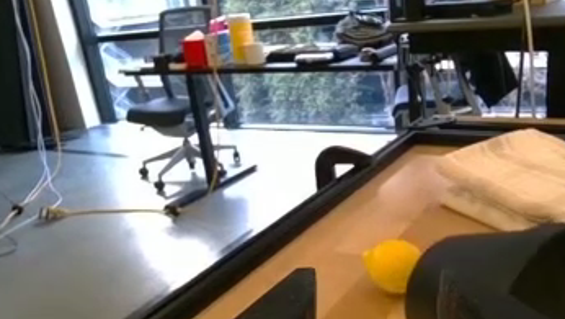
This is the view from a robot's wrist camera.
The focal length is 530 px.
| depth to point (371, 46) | 2.394 metres |
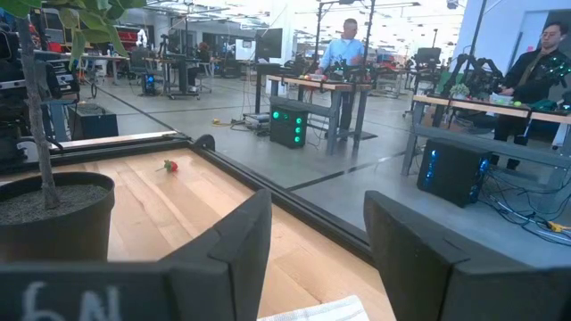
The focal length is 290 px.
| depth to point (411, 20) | 4.277 metres |
